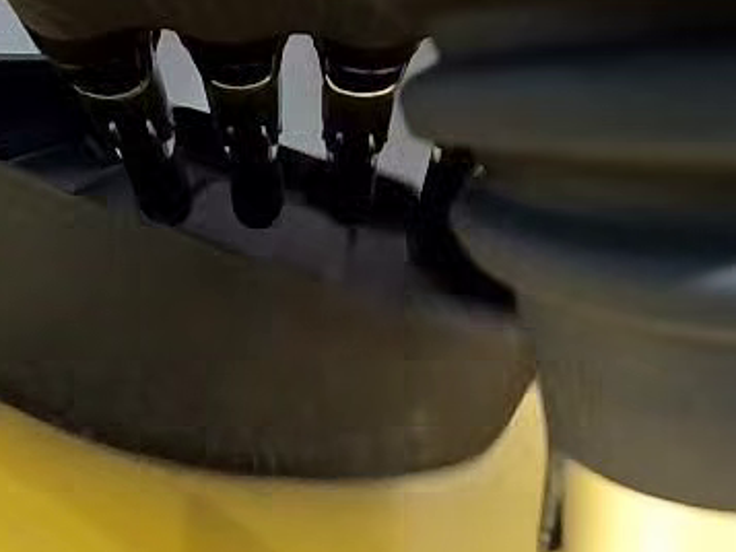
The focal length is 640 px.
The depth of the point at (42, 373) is 4.2 in.
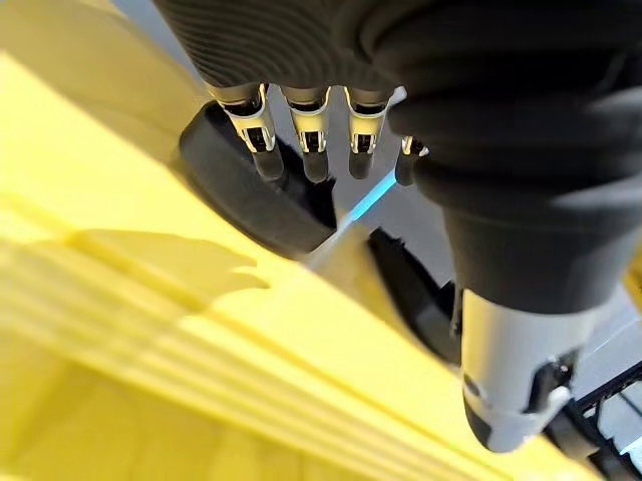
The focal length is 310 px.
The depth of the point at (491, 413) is 2.9 in.
